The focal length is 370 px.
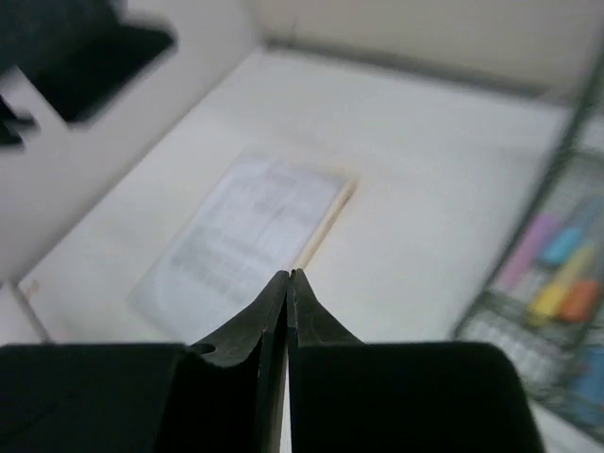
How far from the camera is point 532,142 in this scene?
492 mm

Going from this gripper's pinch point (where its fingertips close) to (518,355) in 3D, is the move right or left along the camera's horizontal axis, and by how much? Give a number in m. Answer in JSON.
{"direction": "right", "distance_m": 0.220}

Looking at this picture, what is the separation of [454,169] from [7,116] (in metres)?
0.482

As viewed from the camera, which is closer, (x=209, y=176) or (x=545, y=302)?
(x=545, y=302)

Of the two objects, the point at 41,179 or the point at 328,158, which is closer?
the point at 328,158

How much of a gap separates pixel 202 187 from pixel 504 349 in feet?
1.675

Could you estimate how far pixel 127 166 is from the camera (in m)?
0.755

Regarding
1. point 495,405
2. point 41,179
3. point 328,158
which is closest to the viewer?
point 495,405

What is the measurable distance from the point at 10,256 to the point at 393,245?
26.48 inches

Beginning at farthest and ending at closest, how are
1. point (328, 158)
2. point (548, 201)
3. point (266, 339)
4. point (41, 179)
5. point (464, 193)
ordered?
1. point (41, 179)
2. point (328, 158)
3. point (464, 193)
4. point (548, 201)
5. point (266, 339)

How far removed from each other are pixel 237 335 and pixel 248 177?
0.557 metres

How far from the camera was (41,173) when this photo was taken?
0.647m

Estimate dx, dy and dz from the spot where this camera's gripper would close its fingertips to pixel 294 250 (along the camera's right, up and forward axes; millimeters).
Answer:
(-7, -10, 370)

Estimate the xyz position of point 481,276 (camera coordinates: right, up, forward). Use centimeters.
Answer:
(20.3, -5.3, 42.3)

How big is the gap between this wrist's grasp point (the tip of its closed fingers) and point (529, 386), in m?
0.329

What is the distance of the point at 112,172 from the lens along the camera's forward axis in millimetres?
737

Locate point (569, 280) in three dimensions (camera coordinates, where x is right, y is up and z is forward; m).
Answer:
(0.265, -0.051, 0.368)

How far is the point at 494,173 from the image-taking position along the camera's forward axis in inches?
19.14

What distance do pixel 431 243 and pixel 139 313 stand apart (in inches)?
16.85

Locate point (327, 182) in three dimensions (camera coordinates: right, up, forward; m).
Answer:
(0.035, 0.070, 0.565)

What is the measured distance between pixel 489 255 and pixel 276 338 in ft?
1.358

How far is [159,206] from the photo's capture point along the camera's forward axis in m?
0.664

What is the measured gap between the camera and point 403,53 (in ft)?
2.140

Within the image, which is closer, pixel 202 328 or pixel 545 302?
pixel 545 302

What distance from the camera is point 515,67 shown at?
544mm

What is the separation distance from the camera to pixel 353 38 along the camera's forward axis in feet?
2.287

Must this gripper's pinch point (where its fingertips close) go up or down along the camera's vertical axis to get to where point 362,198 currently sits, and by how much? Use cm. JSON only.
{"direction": "up", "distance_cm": 6.3}
